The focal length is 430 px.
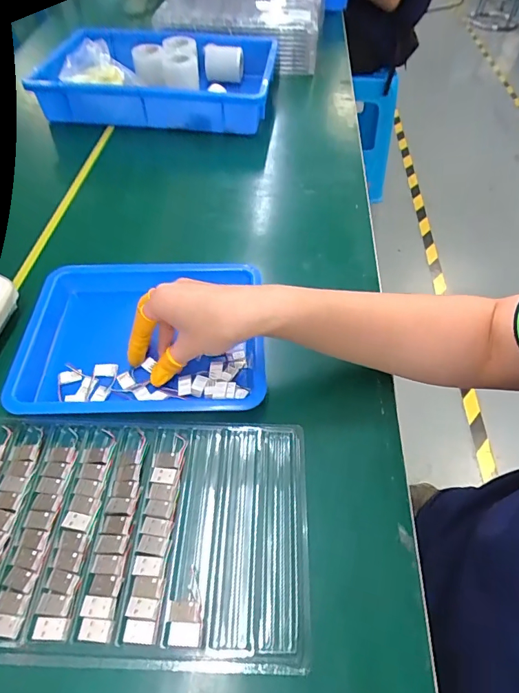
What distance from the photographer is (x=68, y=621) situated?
0.270m

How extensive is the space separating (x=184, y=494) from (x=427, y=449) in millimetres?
962

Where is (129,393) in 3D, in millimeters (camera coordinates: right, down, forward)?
(-114, 41, 371)

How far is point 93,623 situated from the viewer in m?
0.269

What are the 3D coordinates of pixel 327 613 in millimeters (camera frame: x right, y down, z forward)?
(45, 177, 284)

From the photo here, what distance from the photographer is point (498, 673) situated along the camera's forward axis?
227 mm

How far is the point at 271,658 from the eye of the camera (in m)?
0.262

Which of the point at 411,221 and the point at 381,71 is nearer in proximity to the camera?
the point at 381,71

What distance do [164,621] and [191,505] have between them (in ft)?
0.242

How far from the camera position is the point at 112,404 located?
34.5 centimetres

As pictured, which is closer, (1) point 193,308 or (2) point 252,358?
(1) point 193,308

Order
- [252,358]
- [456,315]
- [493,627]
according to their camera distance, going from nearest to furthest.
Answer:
[493,627] → [456,315] → [252,358]

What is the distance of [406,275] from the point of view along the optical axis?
66.76 inches

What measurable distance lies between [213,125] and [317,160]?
0.177 m

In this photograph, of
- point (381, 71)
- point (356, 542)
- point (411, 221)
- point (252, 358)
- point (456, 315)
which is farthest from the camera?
point (411, 221)

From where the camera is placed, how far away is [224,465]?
338 millimetres

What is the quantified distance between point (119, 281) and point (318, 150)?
0.366 m

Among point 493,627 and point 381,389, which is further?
point 381,389

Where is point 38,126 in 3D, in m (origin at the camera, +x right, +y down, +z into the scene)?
(-0.341, -0.340, 0.660)

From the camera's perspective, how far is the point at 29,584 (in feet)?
0.923

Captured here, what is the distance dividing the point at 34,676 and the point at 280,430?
22.2cm

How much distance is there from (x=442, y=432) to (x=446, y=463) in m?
0.084

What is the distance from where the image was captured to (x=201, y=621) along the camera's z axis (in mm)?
271
